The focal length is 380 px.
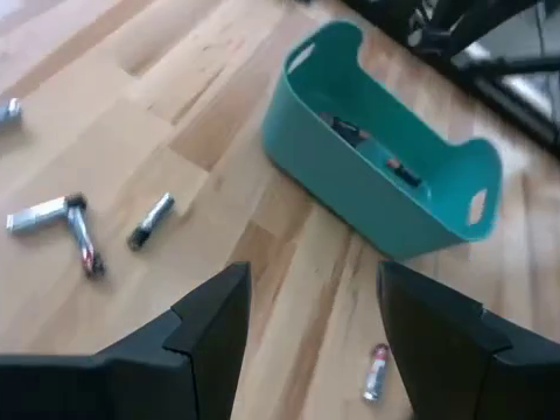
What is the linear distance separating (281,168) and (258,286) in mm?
111

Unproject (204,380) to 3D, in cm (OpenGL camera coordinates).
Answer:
(-1.3, -2.9, -6.3)

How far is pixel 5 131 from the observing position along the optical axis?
0.806ft

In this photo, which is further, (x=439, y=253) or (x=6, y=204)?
(x=439, y=253)

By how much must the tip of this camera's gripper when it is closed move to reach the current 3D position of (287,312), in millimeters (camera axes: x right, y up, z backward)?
(-6, -54, -163)

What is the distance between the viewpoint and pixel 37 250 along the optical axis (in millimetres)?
222

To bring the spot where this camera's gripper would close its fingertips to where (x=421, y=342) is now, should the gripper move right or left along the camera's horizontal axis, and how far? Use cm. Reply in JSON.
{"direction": "right", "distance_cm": 1.9}

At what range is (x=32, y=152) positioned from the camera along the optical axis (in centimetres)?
24.7

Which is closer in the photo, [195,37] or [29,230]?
[29,230]

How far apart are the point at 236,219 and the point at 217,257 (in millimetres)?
35

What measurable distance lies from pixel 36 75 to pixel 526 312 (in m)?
0.491

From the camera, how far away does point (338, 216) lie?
1.103 feet

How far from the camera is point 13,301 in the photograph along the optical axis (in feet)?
0.673

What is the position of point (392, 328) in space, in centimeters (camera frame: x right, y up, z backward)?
(2.8, -3.0, -9.4)

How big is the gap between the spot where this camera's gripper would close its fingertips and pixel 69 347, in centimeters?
16.9

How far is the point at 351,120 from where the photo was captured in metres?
0.403

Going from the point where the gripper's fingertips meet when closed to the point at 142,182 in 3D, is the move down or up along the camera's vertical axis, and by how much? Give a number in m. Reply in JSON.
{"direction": "up", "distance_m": 0.040}

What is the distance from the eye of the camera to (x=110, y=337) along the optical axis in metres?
0.217

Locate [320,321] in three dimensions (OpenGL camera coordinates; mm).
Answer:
(30, -83, -280)

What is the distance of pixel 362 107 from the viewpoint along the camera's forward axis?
1.285 ft

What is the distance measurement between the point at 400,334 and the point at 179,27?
1.192 ft

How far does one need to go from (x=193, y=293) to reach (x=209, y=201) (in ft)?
0.687

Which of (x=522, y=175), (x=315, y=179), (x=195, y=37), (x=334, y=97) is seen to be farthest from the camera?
(x=522, y=175)

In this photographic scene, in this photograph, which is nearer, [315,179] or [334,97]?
[315,179]

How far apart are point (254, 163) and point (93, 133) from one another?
0.125 m

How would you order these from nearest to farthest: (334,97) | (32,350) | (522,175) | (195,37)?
1. (32,350)
2. (195,37)
3. (334,97)
4. (522,175)

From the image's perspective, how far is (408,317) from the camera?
0.085 meters
